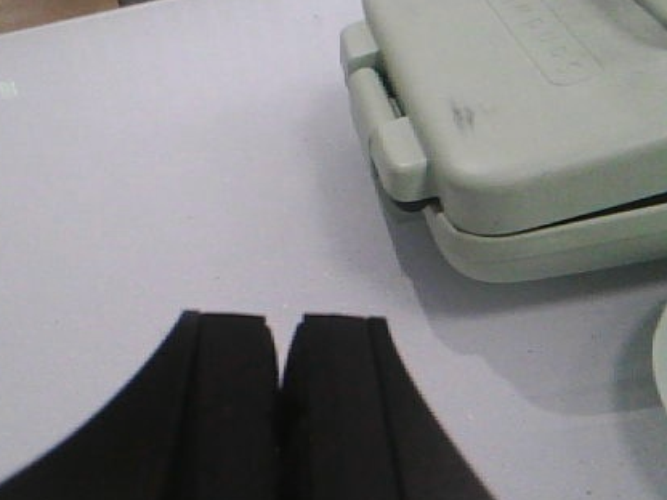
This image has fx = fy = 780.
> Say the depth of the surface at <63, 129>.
Estimated at 67.3cm.
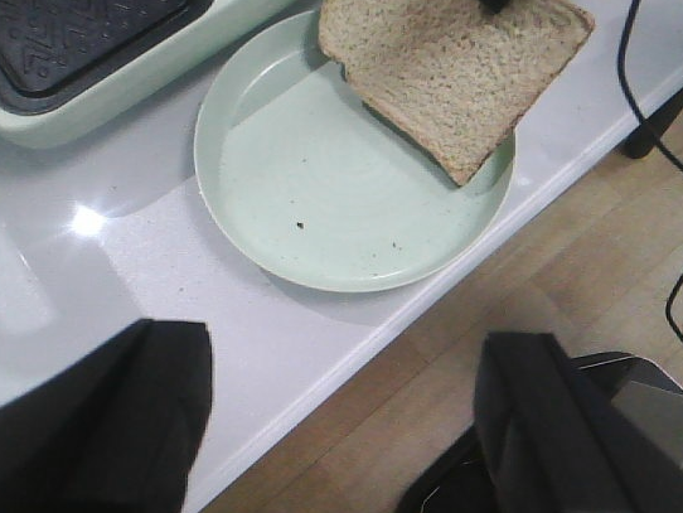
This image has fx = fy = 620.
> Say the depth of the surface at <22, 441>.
Estimated at 7.4cm.
